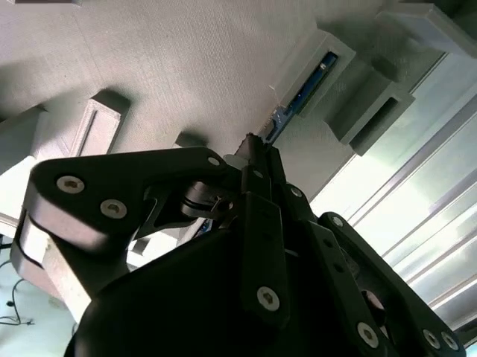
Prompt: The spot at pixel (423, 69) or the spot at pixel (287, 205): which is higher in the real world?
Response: The spot at pixel (287, 205) is higher.

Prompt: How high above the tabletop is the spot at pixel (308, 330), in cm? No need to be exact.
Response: It's 12 cm up.

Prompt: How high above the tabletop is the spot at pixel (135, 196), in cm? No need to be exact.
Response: Its height is 9 cm.

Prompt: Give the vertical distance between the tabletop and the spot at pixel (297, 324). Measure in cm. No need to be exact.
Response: It's 11 cm up.

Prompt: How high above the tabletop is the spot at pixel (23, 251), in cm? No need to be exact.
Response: Its height is 10 cm.

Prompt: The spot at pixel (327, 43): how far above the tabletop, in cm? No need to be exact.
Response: It's 3 cm up.

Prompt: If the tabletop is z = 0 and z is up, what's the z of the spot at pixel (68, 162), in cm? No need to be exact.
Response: Its height is 9 cm.

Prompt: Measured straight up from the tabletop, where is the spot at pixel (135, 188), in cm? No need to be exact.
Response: It's 9 cm up.

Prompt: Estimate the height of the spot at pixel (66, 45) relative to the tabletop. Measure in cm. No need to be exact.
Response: Its height is 0 cm.

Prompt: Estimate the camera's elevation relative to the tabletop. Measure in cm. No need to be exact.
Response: The camera is at 16 cm.

